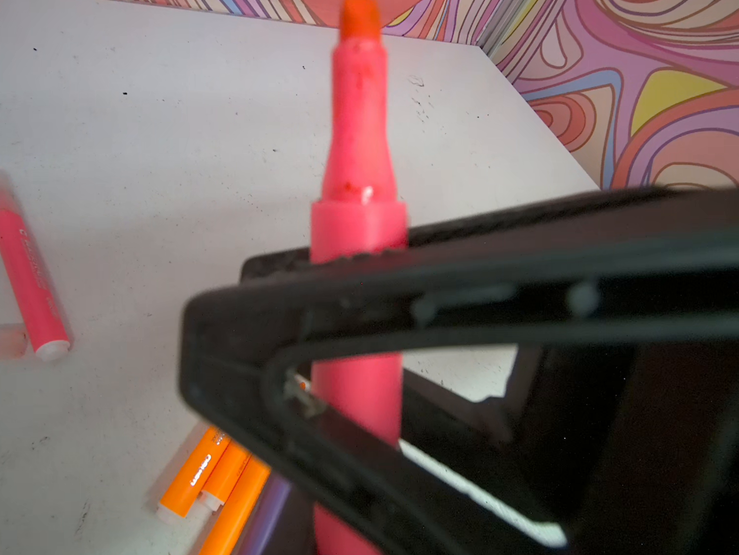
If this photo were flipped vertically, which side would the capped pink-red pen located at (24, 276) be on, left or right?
left
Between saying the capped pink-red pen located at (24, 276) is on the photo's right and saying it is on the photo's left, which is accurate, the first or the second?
the second
